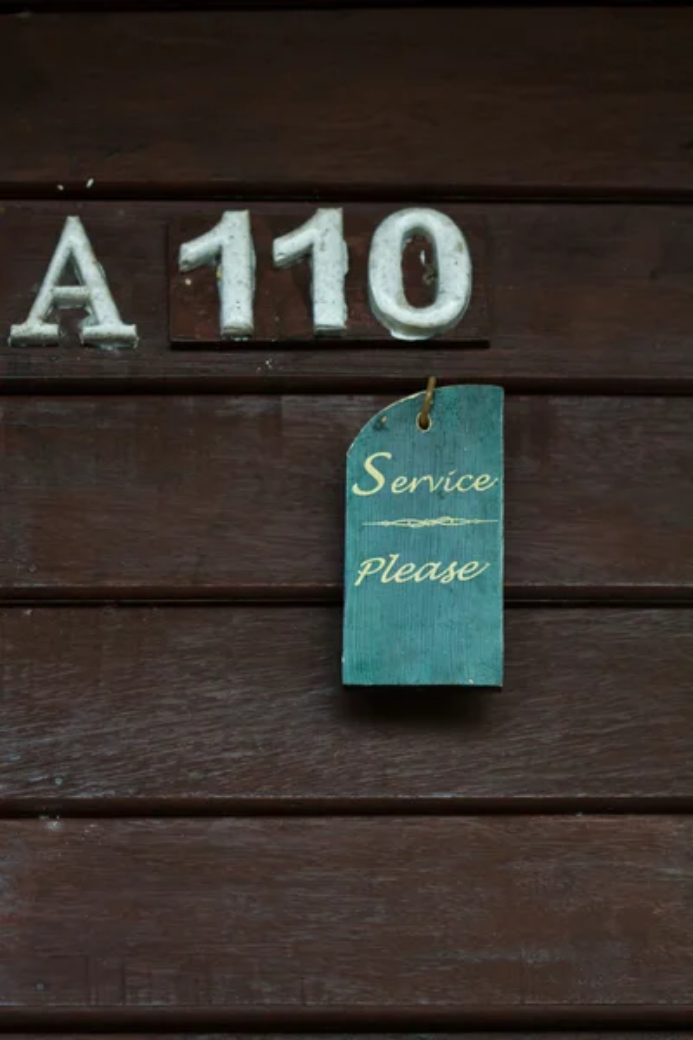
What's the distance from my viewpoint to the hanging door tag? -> It's 1.40 m away.
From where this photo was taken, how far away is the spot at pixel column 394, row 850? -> Depth: 1.39 m.
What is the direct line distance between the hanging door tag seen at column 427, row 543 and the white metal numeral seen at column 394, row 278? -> Looks like 0.18 m.
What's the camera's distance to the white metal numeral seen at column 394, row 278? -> Estimated at 1.44 m.
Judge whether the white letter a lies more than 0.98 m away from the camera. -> yes
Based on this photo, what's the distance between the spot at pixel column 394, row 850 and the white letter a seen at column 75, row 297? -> Approximately 0.41 m.
